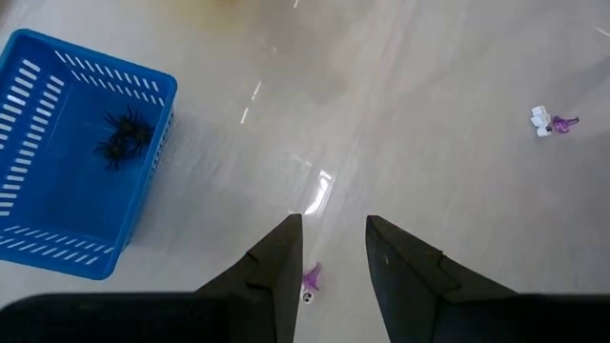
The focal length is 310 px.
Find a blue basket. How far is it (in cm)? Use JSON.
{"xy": [66, 181], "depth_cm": 25.6}
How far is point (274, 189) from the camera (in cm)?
29.2
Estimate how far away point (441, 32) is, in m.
0.34
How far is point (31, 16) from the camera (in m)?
0.27
